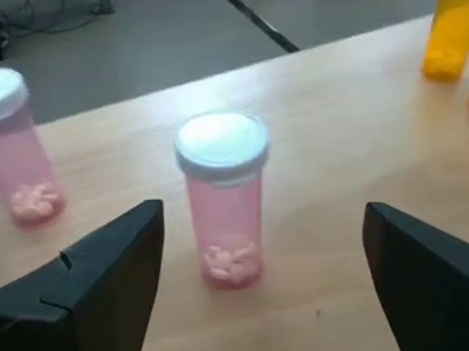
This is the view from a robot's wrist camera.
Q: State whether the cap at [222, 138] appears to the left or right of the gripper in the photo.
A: left
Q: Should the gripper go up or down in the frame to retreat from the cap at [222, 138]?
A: down
